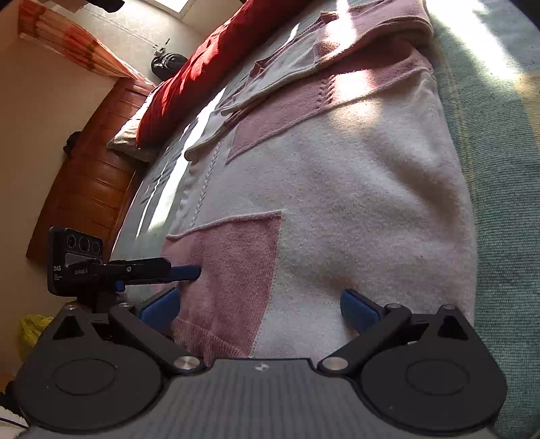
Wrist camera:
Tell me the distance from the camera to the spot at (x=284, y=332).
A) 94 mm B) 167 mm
B)
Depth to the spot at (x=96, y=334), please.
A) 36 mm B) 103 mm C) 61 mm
C)
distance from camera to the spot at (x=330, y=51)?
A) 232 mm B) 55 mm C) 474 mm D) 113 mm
A)
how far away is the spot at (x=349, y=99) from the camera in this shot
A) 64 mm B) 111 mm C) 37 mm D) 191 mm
D)
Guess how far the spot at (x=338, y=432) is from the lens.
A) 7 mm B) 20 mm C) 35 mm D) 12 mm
C)
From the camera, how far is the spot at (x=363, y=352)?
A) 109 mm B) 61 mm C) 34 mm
B)
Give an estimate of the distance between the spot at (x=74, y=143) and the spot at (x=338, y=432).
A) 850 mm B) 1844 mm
B)
